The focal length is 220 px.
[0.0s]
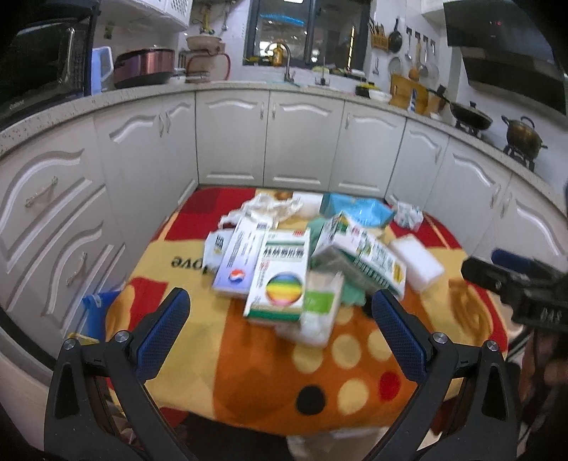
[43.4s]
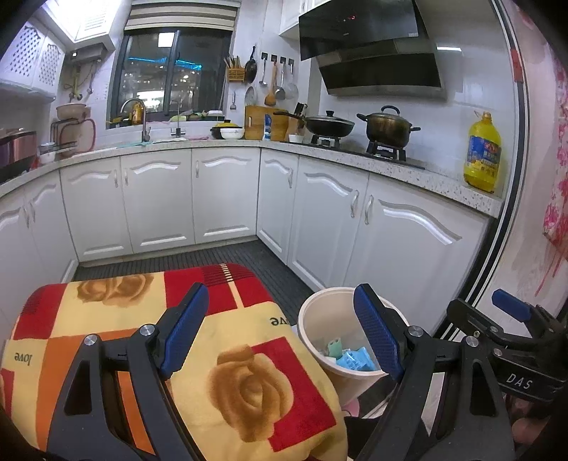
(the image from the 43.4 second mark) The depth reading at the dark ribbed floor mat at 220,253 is 146.4 centimeters.
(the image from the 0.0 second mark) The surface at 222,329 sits 20.3 centimeters from the camera.
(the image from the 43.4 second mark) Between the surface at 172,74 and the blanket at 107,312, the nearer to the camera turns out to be the blanket at 107,312.
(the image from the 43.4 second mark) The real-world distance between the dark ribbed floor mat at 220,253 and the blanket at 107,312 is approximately 118.9 centimeters.
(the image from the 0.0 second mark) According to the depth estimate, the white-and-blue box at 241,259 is 24.0 centimeters from the camera.
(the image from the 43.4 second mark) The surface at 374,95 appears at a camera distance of 112.8 centimeters.
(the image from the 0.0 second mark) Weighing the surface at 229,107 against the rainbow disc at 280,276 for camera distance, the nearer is the rainbow disc at 280,276.
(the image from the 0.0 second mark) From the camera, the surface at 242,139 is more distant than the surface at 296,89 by 21.0 centimeters.
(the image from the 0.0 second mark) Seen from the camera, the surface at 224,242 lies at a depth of 28.9 centimeters.
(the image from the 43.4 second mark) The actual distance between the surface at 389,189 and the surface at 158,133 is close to 162.6 centimeters.
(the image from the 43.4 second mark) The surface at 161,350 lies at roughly 6.6 centimeters from the camera.
